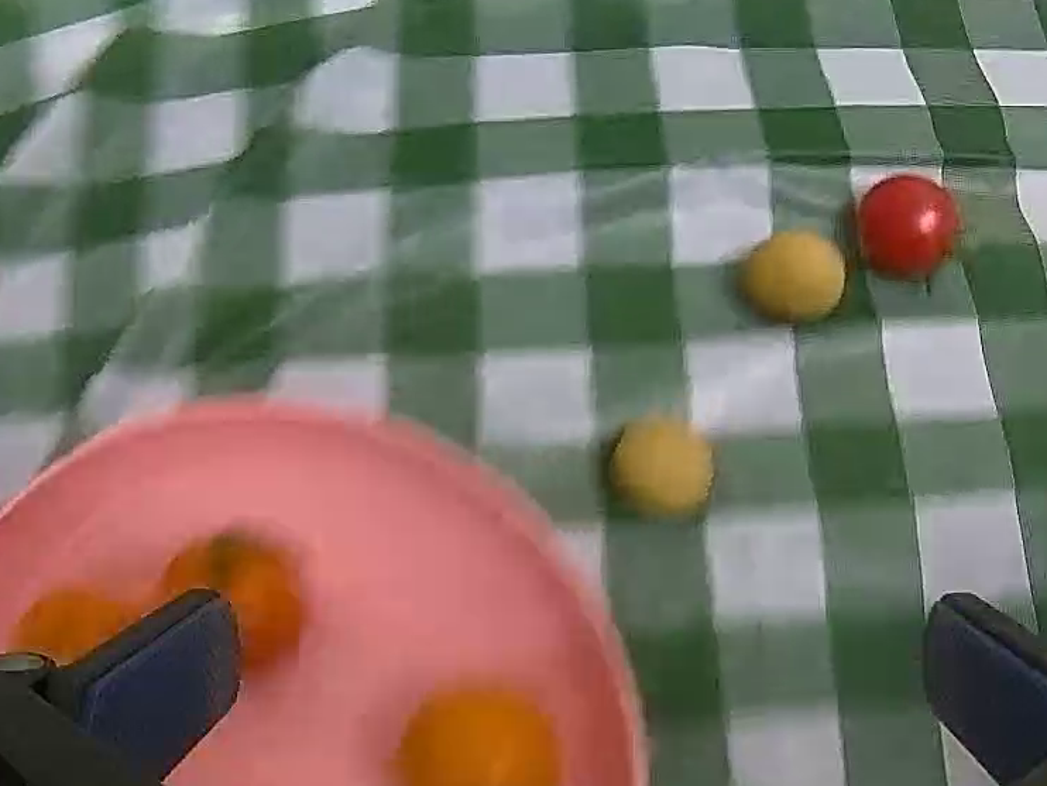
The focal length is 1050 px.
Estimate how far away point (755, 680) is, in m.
0.262
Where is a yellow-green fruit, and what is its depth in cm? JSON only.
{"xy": [658, 472], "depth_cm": 28.0}
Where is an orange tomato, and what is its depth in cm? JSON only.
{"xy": [477, 758], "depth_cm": 22.3}
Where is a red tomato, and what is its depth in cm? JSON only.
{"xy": [909, 223], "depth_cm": 30.8}
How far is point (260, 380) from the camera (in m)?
0.304
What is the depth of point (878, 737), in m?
0.254
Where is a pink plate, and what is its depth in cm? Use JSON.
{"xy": [431, 573], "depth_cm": 26.7}
